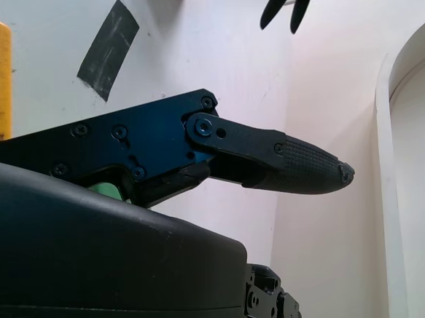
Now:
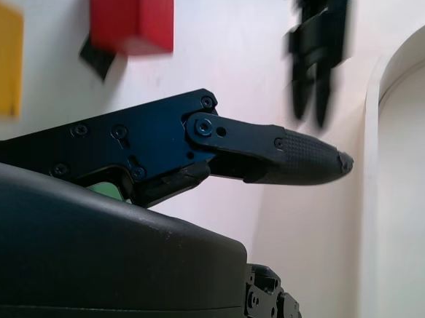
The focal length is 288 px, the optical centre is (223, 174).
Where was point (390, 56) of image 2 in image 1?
[397, 52]
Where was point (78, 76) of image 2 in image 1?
[77, 94]
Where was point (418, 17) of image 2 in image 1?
[422, 11]
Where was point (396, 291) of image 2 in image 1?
out of view
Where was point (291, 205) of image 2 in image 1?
[307, 213]
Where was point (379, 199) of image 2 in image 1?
[399, 200]
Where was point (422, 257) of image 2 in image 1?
out of view
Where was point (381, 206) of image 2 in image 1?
[402, 208]
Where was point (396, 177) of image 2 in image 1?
[414, 176]
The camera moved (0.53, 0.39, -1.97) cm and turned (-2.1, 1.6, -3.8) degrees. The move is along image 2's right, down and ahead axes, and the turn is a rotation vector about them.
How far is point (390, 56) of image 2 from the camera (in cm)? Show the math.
Match in image 1: (397, 52)
Lens distortion: small
With the camera's turn undone = (397, 52) rotated by (2.1, -1.6, 3.8) degrees = (397, 53)
Parallax in x = 397 - 390 = 7 px, too small to triangulate
Estimated depth: about 69.2 cm
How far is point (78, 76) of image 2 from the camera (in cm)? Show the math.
Match in image 1: (77, 94)
Lens distortion: small
With the camera's turn undone = (77, 94) rotated by (2.1, -1.6, 3.8) degrees = (71, 71)
Parallax in x = 71 - 78 = -7 px, too small to triangulate
Estimated depth: about 22.2 cm
